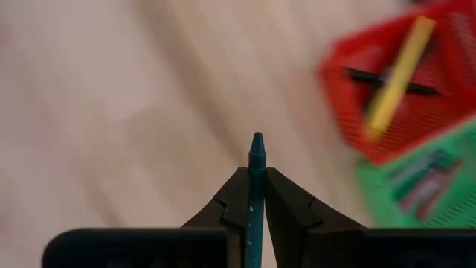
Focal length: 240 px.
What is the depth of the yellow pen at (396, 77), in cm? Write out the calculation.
True size ≈ 2.2 cm
Opposite edges: (390, 74), (408, 83)
Size in pixels = √((408 − 390)² + (83 − 74)²) = 20 px
Distance = focal length × true size ÷ size in pixels = 240 × 2.2 ÷ 20 = 26.4 cm
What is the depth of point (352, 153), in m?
0.268
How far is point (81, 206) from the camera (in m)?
0.224
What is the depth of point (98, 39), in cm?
22.2
